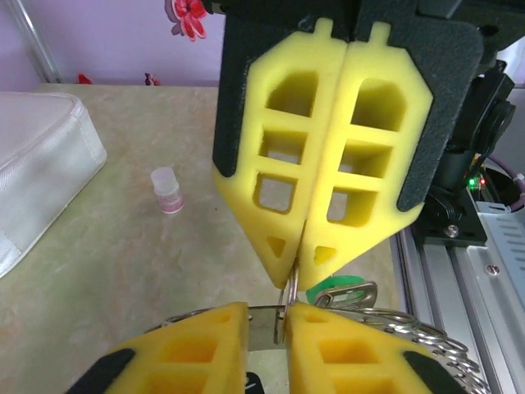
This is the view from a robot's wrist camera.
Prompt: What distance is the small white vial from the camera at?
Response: Around 14.3in

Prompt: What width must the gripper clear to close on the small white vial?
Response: Around 1.1in

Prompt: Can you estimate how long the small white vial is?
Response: Around 2.2in

